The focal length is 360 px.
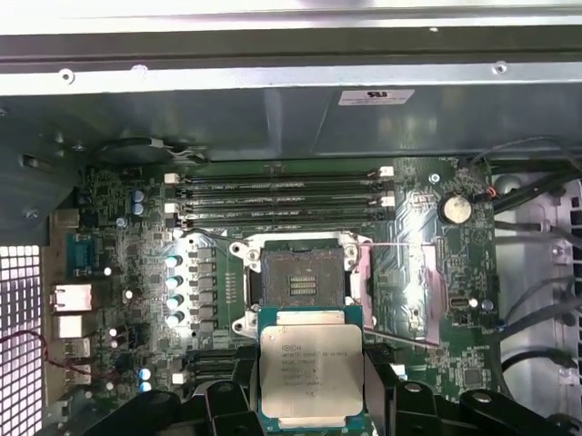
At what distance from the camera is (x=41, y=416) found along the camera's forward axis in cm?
21.6

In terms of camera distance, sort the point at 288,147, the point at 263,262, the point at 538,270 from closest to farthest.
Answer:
1. the point at 288,147
2. the point at 263,262
3. the point at 538,270

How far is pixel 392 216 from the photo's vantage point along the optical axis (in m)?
0.248

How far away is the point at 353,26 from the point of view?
4.52 inches

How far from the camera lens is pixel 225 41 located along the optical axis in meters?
0.114

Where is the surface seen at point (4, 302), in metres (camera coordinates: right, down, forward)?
(-0.154, 0.043, 0.191)

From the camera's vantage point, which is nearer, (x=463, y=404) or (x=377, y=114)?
(x=463, y=404)

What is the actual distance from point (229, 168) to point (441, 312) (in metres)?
0.188

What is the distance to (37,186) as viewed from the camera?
18.4 cm

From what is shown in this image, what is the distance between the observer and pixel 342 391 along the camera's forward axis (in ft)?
0.476

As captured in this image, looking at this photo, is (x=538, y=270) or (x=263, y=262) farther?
(x=538, y=270)

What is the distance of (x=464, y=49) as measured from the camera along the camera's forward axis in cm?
11.5

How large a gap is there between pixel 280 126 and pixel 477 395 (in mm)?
147

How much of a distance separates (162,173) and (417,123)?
0.582ft

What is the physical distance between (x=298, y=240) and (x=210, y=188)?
0.242 ft

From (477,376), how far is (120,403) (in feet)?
0.853

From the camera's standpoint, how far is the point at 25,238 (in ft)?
0.682

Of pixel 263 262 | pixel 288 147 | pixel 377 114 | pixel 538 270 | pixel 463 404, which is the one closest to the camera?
pixel 463 404

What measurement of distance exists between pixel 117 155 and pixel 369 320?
0.202 m

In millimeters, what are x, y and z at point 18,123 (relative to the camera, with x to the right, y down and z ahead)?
(-123, -45, 161)

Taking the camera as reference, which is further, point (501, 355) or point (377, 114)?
point (501, 355)

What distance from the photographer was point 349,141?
0.226 metres

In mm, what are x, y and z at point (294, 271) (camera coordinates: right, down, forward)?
(2, 35, 258)
